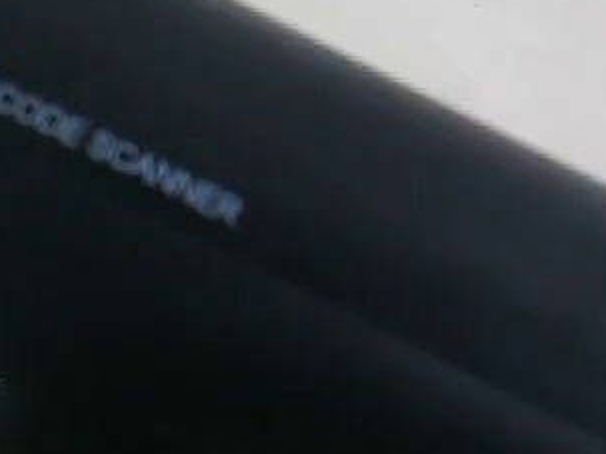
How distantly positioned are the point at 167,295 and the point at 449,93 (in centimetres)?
22.4

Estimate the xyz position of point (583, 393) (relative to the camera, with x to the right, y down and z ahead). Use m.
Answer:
(0.023, 0.013, 0.081)

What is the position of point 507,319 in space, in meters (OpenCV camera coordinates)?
(0.017, 0.008, 0.082)

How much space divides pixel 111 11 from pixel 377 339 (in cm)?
3.6

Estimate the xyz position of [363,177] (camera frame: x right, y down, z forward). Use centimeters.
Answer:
(0.5, -0.4, 8.3)

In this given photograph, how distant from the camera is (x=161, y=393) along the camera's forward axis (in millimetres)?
85

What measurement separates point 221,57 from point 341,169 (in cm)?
1.5

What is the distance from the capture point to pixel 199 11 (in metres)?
0.089

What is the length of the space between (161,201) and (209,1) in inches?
0.85

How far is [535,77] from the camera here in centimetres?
30.2

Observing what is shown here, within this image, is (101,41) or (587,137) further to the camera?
(587,137)

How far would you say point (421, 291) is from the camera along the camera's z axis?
0.081 m

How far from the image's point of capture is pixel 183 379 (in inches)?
3.28

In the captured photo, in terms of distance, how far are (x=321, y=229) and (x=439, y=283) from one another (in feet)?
0.035

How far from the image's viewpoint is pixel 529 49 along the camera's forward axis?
0.305 meters

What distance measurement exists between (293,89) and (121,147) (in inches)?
0.63

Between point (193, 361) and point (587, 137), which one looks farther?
point (587, 137)

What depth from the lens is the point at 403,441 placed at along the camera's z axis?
82mm

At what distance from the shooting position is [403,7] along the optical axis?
30.1 centimetres

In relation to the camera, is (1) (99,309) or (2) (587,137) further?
(2) (587,137)

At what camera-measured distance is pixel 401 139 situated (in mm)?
87
